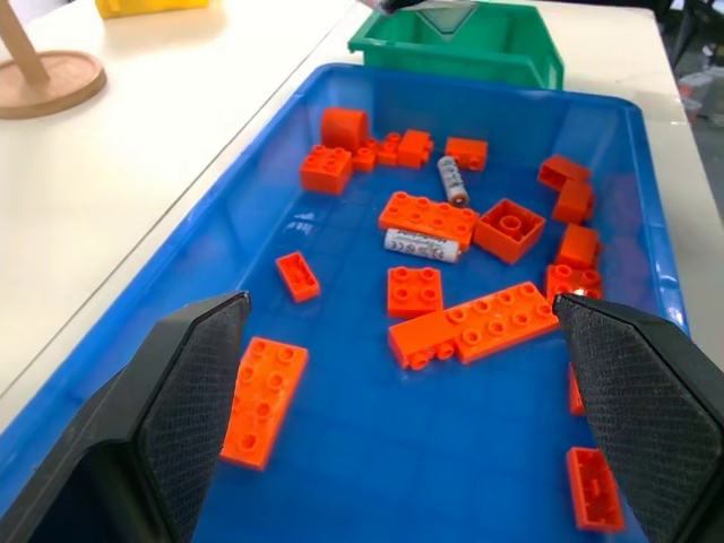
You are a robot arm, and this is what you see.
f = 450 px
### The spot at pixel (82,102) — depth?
44.5 cm.

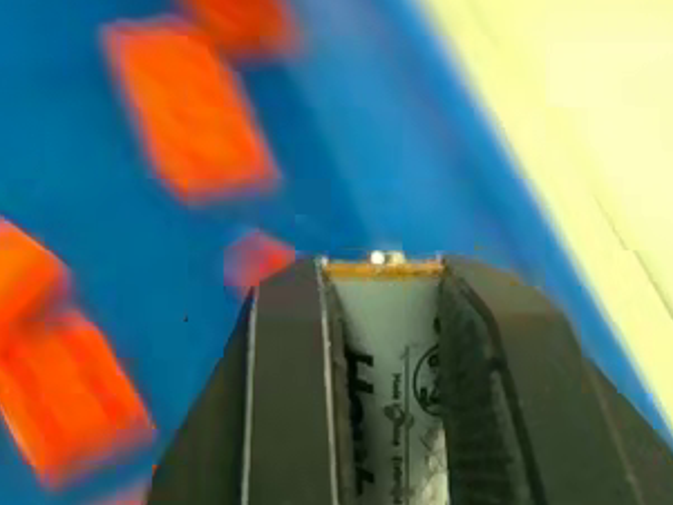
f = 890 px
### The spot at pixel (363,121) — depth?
26.9 cm.

